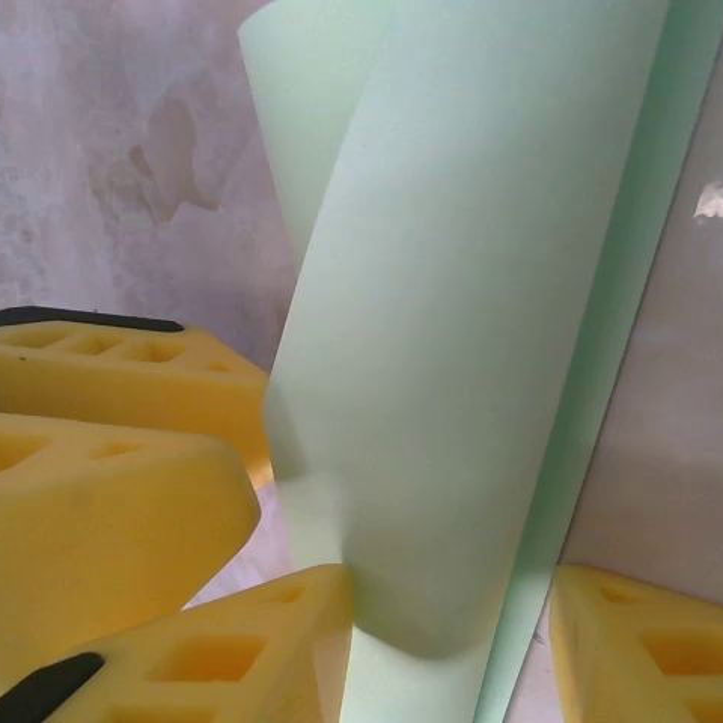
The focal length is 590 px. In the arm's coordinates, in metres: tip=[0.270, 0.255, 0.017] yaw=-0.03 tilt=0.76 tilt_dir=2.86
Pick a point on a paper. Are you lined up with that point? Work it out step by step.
Paper: at (481, 271)
Going straight down, the gripper lands at: (455, 591)
Error right in the image ≈ 0.006 m
Error up in the image ≈ 0.050 m
Image right, in the arm's axes = (cos(yaw), sin(yaw)) = (cos(-0.03), sin(-0.03)) = (1.000, -0.030)
Image up, in the arm's axes = (-sin(yaw), cos(yaw)) = (0.030, 1.000)
Move = error right * image right + error up * image up = 0.006 * (1.000, -0.030) + 0.050 * (0.030, 1.000) = (0.007, 0.050) m
New position = tip + move = (0.270, 0.255) + (0.007, 0.050) = (0.277, 0.305) m
Length of the move = sqrt(0.007^2 + 0.050^2) = 0.050 m
Lined up (within 0.02 m)? 0.050 >= 0.02, so no
